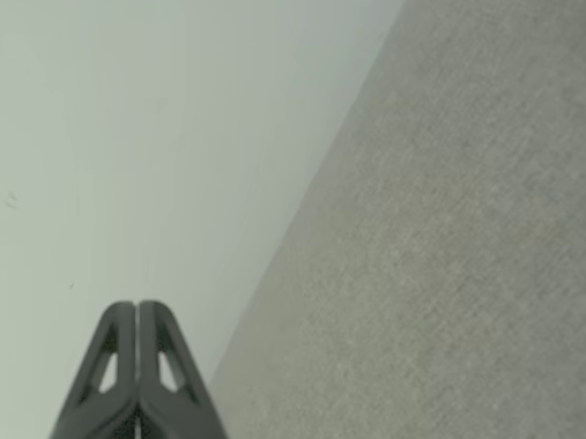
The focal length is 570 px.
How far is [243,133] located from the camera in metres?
0.607

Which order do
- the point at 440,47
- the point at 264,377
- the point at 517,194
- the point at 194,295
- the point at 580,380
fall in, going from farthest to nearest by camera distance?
1. the point at 194,295
2. the point at 264,377
3. the point at 440,47
4. the point at 517,194
5. the point at 580,380

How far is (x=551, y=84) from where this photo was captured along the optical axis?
0.799 feet

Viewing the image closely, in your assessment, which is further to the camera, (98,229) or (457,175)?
(98,229)

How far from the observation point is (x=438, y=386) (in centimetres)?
24.3

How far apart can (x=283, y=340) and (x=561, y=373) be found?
21.3 centimetres

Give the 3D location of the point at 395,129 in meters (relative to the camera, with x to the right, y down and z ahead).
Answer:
(0.052, -0.047, 0.341)

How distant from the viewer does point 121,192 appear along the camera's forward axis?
1.971ft

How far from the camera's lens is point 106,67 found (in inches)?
21.43

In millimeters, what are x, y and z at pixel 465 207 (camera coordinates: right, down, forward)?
(68, -4, 263)

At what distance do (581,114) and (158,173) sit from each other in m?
0.445

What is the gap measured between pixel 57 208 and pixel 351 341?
0.389 metres

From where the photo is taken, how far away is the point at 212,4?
0.544 m

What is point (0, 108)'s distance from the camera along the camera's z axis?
1.713 ft

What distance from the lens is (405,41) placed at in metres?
0.370

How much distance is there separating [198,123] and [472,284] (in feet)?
1.321

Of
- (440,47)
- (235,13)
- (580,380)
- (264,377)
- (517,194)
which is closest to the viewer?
(580,380)

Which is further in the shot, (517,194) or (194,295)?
(194,295)

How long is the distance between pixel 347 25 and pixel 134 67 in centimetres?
20.0

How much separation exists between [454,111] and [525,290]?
0.338 feet

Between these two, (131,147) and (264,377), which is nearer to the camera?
(264,377)

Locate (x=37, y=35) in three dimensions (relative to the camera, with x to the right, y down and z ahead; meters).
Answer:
(-0.235, -0.177, 0.512)

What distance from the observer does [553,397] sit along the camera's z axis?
0.200m
